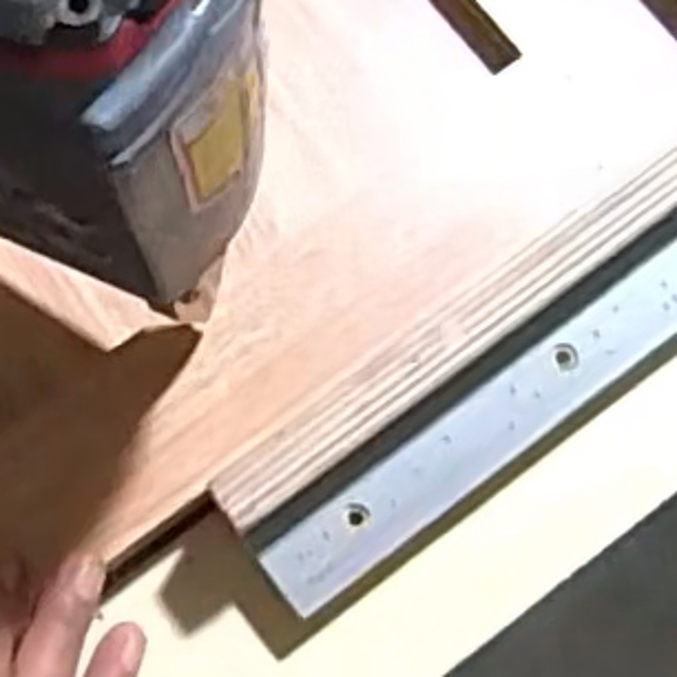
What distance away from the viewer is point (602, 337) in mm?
402

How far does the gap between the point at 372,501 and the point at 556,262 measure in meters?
0.09

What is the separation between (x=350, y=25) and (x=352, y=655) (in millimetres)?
214

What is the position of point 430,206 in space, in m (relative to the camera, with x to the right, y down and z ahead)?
(0.030, -0.043, 0.408)

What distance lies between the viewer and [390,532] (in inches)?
15.20

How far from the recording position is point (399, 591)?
40.0cm

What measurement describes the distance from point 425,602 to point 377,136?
0.504ft

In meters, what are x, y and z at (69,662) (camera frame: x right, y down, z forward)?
(-0.076, 0.091, 0.352)

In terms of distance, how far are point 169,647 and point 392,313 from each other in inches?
4.93

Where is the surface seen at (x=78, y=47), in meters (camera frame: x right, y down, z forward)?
(-0.045, -0.051, 0.217)

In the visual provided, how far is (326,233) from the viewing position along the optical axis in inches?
15.91

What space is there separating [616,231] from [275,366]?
11.2cm

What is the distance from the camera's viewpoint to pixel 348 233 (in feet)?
1.32

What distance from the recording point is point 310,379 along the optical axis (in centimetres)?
38.7

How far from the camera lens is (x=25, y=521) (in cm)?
37.9

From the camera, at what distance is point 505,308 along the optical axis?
37.9 centimetres

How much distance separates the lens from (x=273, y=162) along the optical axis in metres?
0.42
